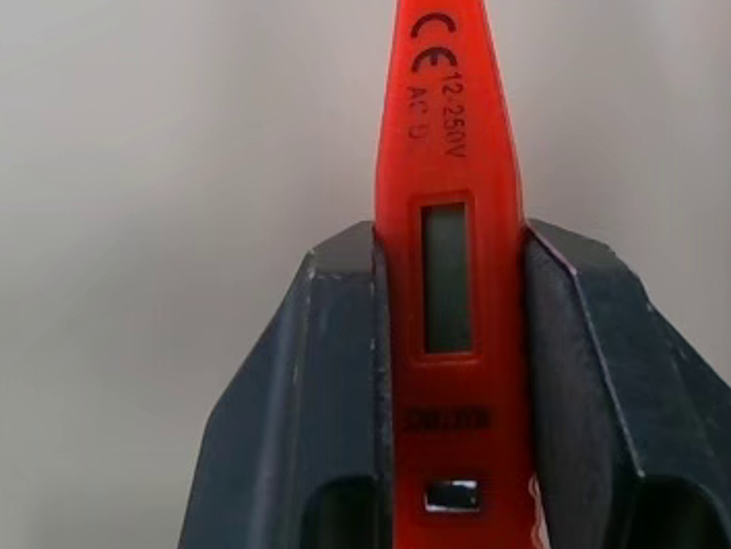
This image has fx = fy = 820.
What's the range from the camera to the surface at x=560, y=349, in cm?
Around 7.6 cm.
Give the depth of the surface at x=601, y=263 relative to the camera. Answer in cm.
Estimated at 7.9 cm.
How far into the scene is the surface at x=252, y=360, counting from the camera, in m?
Maybe 0.073 m.
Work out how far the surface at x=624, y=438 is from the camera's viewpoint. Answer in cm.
The depth is 6.3 cm.
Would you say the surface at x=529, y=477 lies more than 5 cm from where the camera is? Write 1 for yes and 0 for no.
1
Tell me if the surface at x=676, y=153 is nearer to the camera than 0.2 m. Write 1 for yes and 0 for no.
1
